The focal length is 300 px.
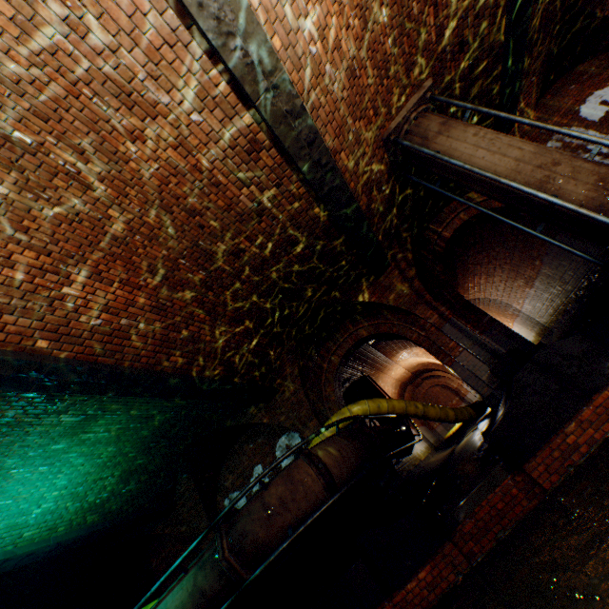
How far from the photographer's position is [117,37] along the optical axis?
298cm

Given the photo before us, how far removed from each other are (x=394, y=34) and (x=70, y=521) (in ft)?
39.3

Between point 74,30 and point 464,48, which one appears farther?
point 464,48

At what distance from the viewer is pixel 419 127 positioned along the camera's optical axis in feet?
20.0

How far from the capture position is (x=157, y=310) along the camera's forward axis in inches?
208

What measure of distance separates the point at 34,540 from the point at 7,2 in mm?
9301

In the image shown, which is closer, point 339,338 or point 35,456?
point 35,456

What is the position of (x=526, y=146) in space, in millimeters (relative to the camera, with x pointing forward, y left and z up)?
(5035, -3674, 2620)

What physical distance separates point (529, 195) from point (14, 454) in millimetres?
9654

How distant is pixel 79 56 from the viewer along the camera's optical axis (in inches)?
116

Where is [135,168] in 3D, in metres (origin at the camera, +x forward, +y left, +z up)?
(3.88, 2.15, 1.73)

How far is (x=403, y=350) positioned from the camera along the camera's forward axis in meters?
16.8

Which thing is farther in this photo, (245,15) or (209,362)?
(209,362)

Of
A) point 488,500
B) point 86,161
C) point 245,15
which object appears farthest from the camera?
point 488,500

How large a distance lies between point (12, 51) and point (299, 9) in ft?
10.2

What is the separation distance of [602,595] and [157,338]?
818 cm

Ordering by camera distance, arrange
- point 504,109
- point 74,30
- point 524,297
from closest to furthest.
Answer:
point 74,30, point 504,109, point 524,297

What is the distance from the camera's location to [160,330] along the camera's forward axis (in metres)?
5.50

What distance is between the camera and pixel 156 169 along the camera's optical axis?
402 centimetres

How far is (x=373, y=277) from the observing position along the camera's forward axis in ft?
29.1

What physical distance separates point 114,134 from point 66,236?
1.42 metres

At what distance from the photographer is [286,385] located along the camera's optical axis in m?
9.32

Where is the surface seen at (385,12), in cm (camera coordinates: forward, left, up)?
(470, -126, 450)
